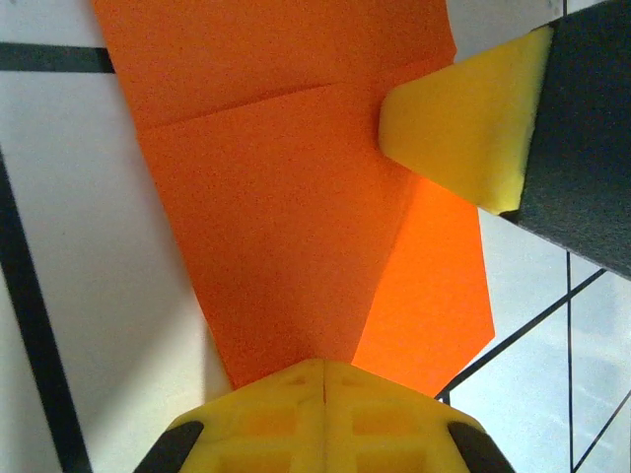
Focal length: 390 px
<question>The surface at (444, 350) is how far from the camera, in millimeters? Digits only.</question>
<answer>126</answer>
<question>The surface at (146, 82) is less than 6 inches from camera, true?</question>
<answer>yes</answer>
